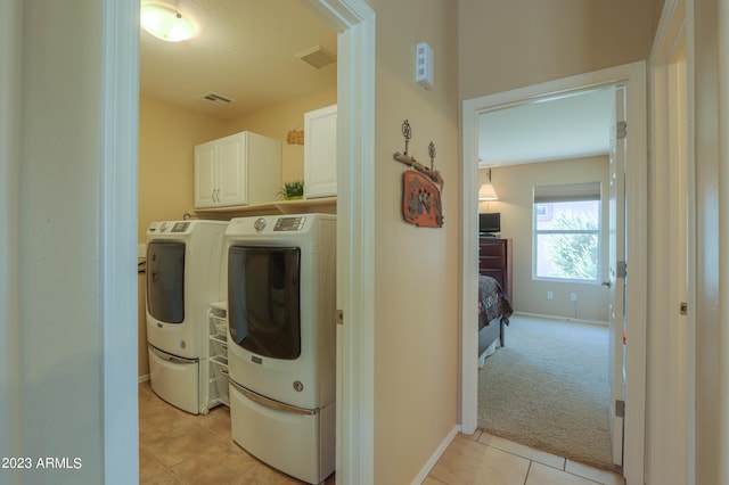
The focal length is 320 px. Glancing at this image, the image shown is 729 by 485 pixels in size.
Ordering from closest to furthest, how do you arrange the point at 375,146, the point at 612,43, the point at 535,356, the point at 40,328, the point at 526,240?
the point at 40,328 < the point at 375,146 < the point at 612,43 < the point at 535,356 < the point at 526,240

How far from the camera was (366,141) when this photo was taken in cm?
124

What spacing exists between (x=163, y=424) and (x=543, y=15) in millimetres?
3531

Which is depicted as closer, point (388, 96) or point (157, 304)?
point (388, 96)

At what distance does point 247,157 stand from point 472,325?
2.25 m

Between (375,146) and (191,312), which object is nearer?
(375,146)

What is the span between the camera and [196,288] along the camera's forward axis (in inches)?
91.9

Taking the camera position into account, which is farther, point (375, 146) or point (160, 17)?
point (160, 17)

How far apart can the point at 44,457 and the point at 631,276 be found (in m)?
2.17

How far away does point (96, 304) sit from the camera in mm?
559

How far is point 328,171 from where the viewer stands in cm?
235

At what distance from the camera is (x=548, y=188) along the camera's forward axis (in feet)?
17.1

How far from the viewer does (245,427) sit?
6.09 ft

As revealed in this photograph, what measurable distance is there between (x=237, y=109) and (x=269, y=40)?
133cm

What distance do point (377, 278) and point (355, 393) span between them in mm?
448

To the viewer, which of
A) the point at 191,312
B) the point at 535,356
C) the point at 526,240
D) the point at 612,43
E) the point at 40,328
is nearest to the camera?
the point at 40,328

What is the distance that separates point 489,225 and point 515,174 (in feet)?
3.24

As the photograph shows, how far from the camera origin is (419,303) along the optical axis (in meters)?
1.67

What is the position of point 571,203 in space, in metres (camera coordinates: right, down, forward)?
(3.25, -0.62, 5.07)

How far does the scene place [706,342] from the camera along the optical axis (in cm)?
76

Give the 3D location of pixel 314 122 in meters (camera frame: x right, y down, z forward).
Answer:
(-0.37, -0.89, 2.40)

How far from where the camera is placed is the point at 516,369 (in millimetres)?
3115

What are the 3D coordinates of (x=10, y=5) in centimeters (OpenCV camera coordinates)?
(-49, -33, 45)
